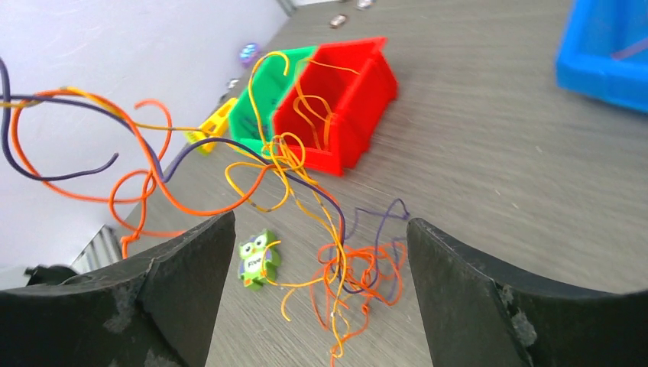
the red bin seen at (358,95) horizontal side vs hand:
right
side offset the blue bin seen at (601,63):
right by 22.7 cm
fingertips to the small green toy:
28.5 cm
